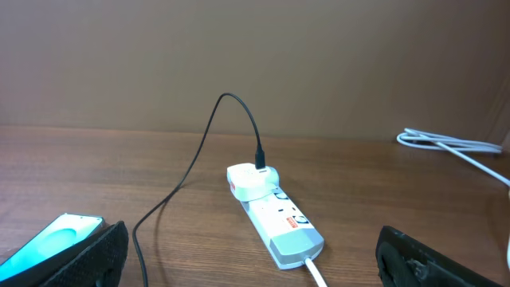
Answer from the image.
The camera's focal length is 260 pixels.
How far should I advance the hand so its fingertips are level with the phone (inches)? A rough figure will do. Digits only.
7

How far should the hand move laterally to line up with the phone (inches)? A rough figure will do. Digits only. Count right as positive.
-9

